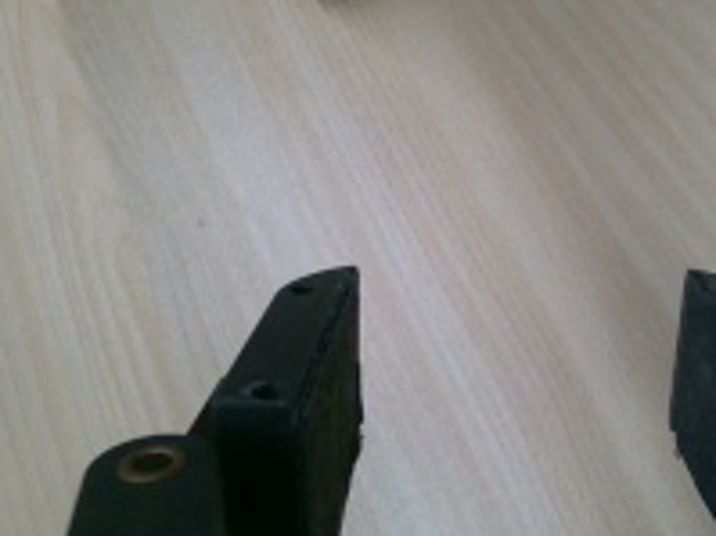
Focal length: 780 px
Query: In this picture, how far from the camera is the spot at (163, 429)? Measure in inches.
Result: Approx. 8.3in.
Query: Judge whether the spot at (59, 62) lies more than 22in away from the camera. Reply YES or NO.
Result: NO.
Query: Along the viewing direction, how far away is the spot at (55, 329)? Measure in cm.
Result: Approx. 23.0cm.
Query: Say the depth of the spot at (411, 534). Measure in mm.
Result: Approx. 180mm.
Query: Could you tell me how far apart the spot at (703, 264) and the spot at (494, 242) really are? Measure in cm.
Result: Approx. 4.8cm.
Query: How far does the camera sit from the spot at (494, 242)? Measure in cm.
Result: Approx. 18.4cm.
